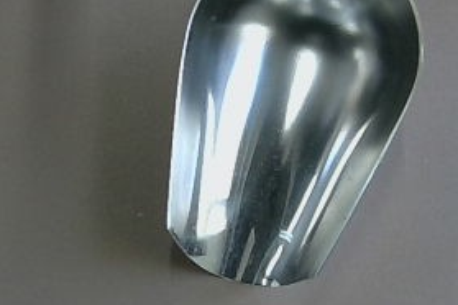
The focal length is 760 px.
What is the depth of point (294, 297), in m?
0.335
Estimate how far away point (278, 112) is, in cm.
32.2
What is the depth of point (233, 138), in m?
0.321
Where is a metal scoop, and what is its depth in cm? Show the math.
Location: (291, 141)
Endpoints: (185, 28), (419, 64)
Size in pixels = √((419 - 185)² + (64 - 28)²) = 237 px
Real size ≈ 9.6 cm
Distance from the camera = focal length × real size / size in pixels = 760 × 9.6 / 237 = 30.8 cm
